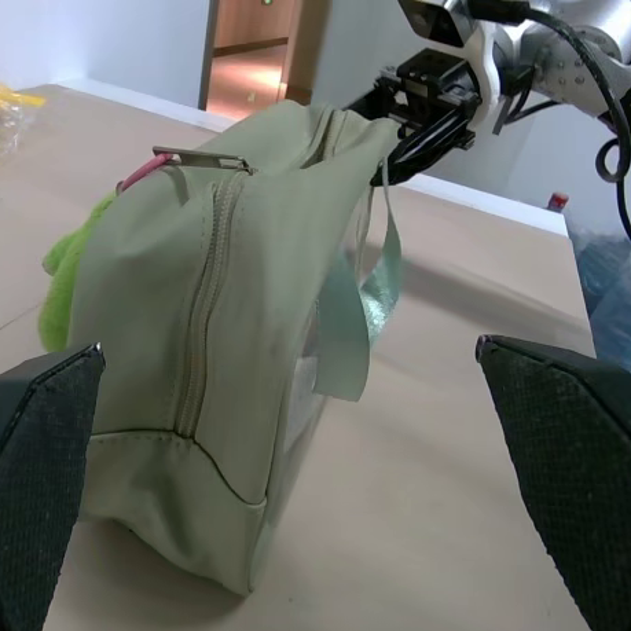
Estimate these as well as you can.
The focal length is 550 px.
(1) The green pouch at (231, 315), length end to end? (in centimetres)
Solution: ~21.3 centimetres
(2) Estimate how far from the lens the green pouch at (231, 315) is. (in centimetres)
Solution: ~17.0 centimetres
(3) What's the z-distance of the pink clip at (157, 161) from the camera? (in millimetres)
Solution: ~195 millimetres
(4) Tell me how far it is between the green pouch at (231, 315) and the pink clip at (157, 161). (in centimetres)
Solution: ~6.7 centimetres
